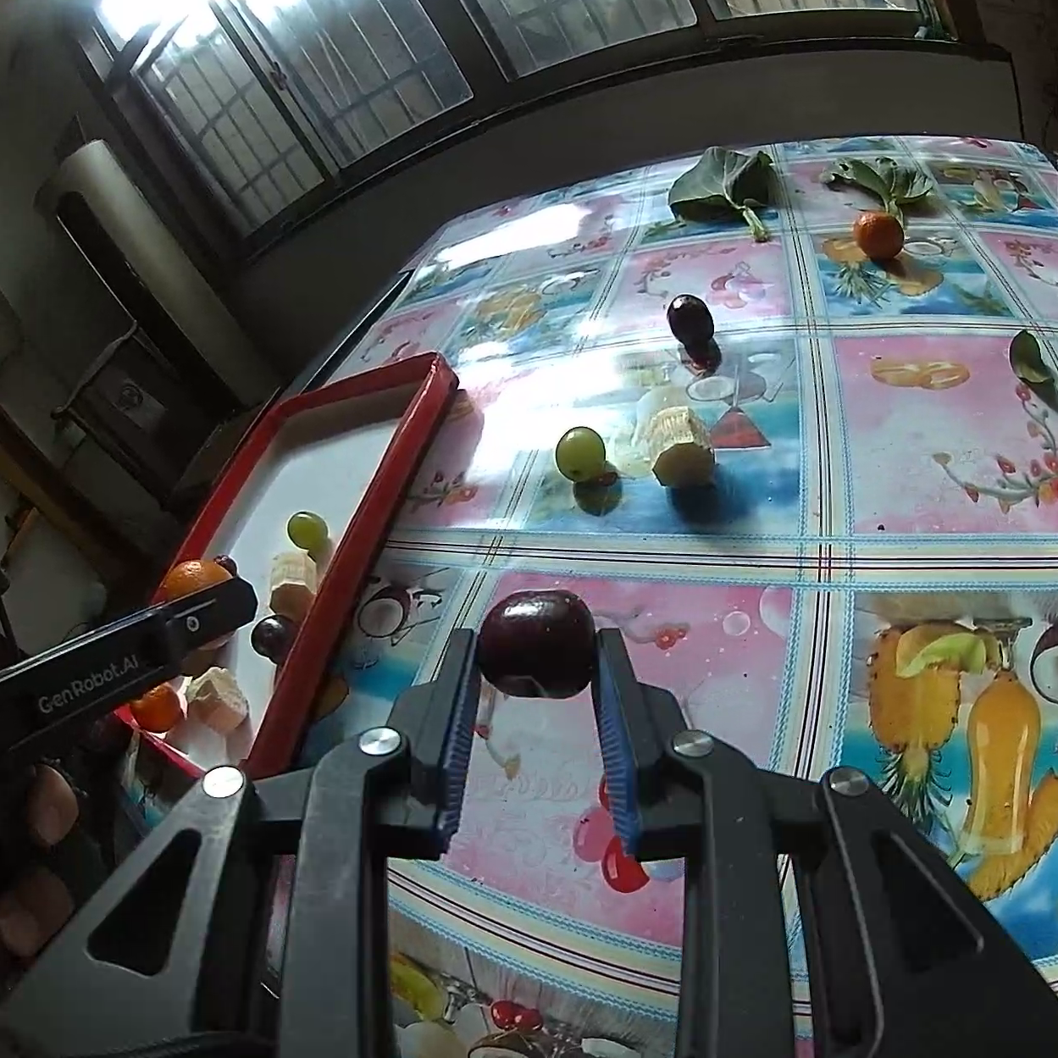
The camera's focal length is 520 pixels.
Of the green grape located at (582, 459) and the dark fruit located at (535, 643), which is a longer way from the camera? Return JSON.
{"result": "green grape"}
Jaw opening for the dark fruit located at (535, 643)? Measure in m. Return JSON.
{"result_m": 0.026}
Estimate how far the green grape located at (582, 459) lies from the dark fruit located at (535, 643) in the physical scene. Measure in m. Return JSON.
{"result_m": 0.134}
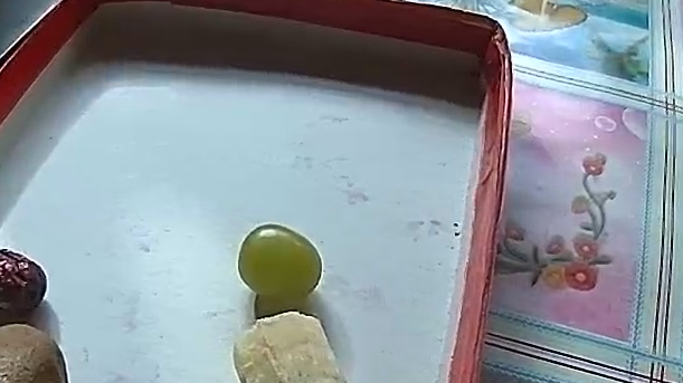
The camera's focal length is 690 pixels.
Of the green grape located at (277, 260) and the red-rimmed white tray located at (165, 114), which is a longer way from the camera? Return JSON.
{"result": "red-rimmed white tray"}
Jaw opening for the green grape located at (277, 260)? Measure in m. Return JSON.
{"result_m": 0.026}
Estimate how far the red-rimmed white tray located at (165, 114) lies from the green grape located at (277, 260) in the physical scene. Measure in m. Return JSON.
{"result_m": 0.108}
